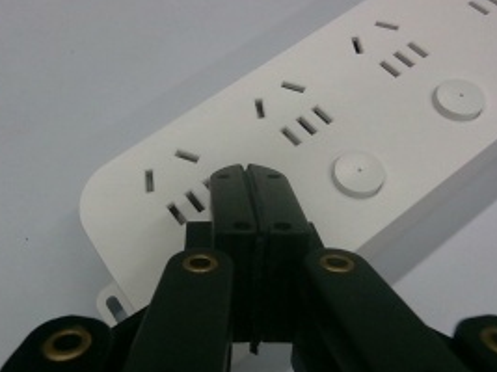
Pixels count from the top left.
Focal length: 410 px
I'd like the distance from the camera to the white power strip. Measure in inches. Leave out the unit.
Answer: 5.0
What width must the gripper clear to close on the round white button near (x=358, y=170), in inches? Leave out the unit.
Answer: 0.6
So how far away from us is the round white button near (x=358, y=170) in this picture, in inches? Leave out the unit.
Answer: 4.5
